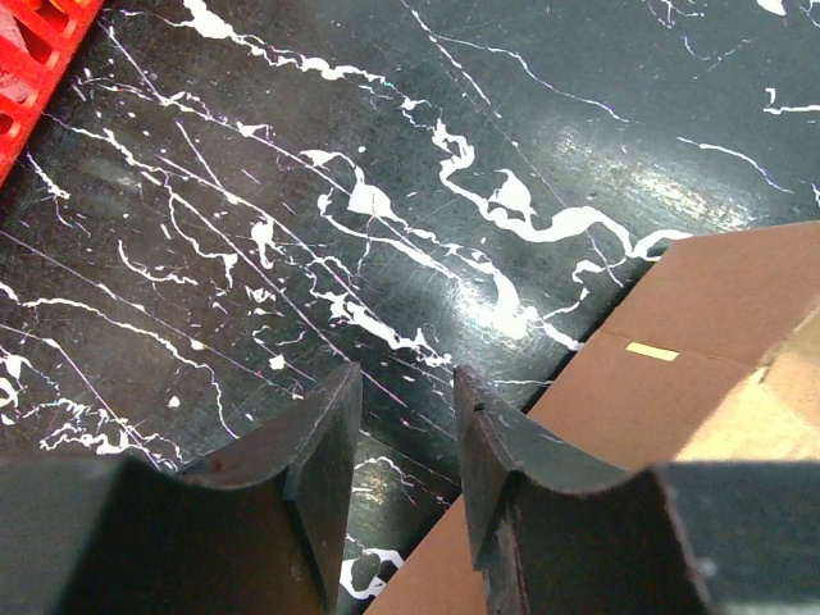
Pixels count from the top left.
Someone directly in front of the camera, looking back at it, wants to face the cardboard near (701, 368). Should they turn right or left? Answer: Left.
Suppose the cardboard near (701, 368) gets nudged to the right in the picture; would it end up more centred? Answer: No.
